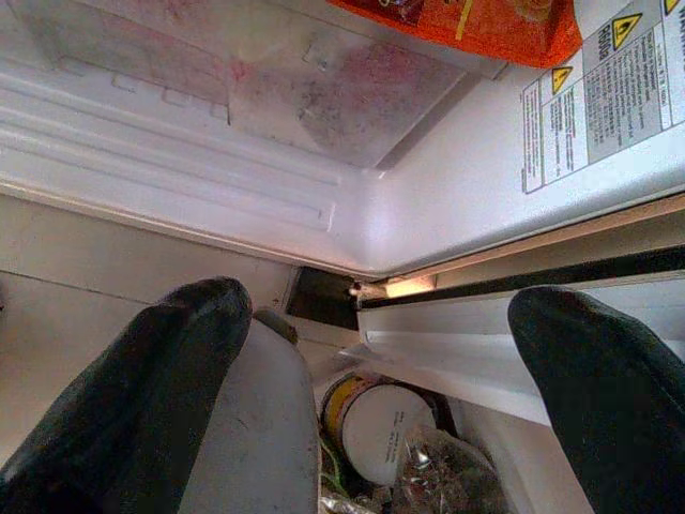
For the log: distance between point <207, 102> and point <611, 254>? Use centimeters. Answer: Close to 34.6cm.
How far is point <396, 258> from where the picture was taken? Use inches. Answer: 14.5in, roughly.
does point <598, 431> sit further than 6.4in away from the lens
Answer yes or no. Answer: no
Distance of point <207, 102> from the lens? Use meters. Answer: Roughly 0.390m.
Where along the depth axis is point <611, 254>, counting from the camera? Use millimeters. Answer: Roughly 165mm from the viewpoint.
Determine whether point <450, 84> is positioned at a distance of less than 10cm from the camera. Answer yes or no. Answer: no
